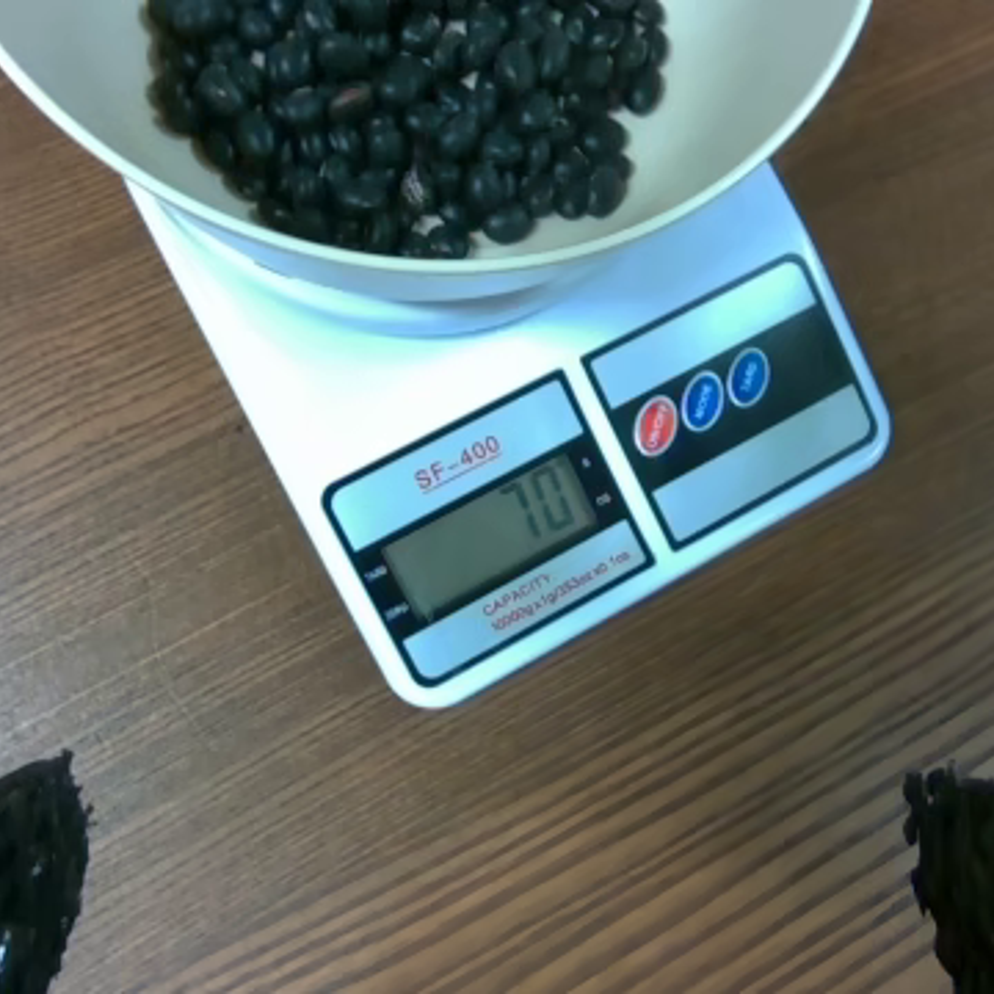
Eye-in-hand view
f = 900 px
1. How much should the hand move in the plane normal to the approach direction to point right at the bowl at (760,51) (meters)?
Right 0.049 meters, up 0.074 meters
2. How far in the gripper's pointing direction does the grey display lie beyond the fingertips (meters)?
0.130 meters
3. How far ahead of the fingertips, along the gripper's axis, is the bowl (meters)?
0.132 meters
